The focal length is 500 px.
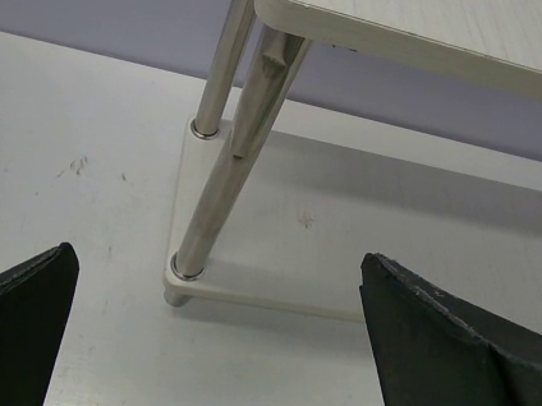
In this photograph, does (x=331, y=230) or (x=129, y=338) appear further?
(x=331, y=230)

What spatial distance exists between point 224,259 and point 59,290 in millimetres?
314

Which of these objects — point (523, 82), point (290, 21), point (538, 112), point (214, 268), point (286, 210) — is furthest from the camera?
point (538, 112)

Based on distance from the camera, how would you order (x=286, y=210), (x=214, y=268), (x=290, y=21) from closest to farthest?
(x=290, y=21) < (x=214, y=268) < (x=286, y=210)

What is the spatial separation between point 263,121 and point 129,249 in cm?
28.0

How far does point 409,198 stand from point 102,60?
1.323 feet

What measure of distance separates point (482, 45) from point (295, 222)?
29.4cm

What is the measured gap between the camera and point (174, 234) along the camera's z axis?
0.443m

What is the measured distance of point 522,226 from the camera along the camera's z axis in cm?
59.1

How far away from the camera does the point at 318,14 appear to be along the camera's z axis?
0.652ft

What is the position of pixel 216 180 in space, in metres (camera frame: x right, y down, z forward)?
(-0.035, -0.014, 0.317)

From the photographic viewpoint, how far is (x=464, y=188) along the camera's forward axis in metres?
0.595

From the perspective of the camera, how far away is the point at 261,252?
0.462 meters

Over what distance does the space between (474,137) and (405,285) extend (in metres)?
0.688

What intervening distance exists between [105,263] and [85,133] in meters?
0.161

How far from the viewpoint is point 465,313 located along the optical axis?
0.099 metres

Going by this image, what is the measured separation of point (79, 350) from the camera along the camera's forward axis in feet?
1.401

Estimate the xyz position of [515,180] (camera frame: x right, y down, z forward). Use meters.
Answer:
(0.347, -0.032, 0.732)

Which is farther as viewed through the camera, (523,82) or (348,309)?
(348,309)

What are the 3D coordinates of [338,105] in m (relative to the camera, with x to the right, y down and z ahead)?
(0.091, -0.133, 0.691)

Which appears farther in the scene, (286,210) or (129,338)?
(286,210)

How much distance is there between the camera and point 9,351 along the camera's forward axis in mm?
104

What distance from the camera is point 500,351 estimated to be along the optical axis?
79 millimetres
